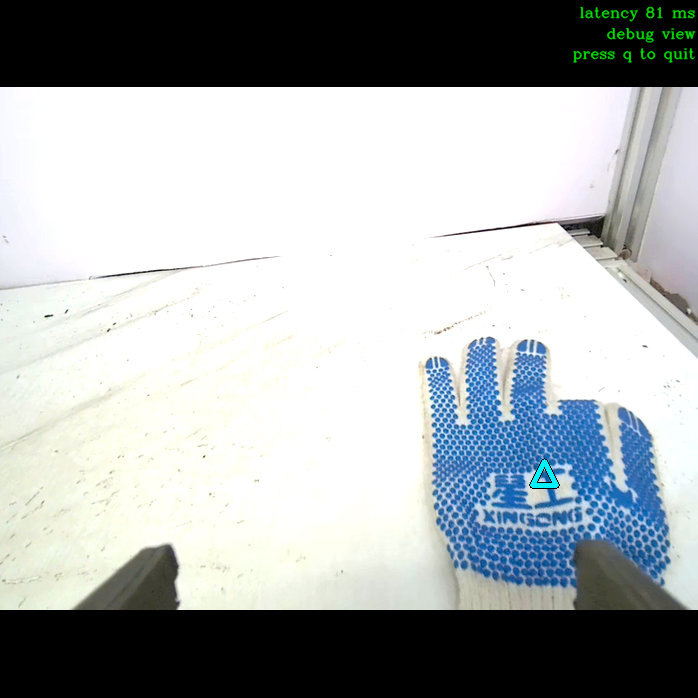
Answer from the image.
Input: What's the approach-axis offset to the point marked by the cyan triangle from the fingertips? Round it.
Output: Something like 10 cm.
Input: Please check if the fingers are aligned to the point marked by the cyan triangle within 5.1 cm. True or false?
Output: False.
